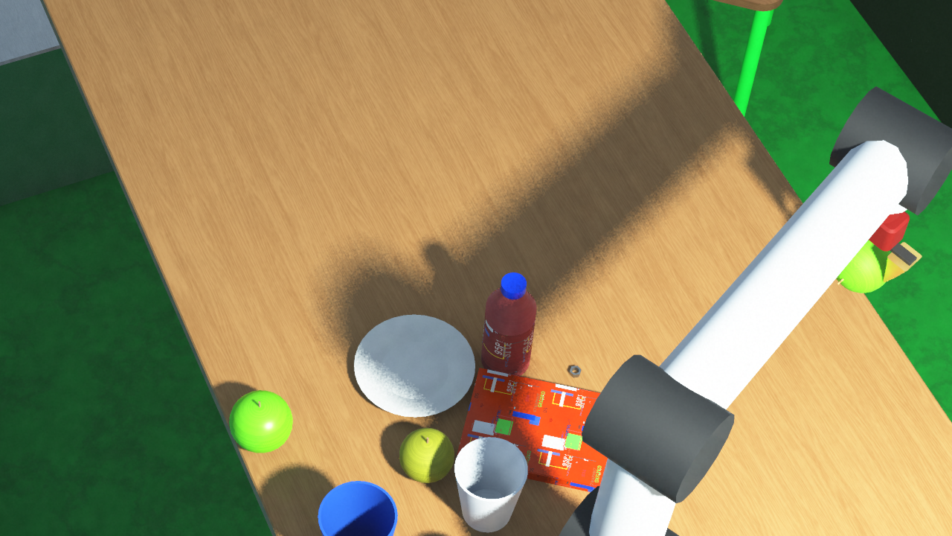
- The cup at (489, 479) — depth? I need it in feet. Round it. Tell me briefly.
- Roughly 7ft from the viewpoint.
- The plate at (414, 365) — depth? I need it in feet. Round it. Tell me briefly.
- Roughly 8ft from the viewpoint.
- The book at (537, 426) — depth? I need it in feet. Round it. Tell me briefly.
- Roughly 8ft from the viewpoint.
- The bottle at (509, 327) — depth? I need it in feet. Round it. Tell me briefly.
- Roughly 7ft from the viewpoint.
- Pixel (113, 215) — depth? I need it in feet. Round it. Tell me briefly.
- Roughly 12ft from the viewpoint.
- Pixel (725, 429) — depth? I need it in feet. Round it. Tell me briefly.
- Roughly 6ft from the viewpoint.
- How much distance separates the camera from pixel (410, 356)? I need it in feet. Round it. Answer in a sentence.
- That's 8ft.
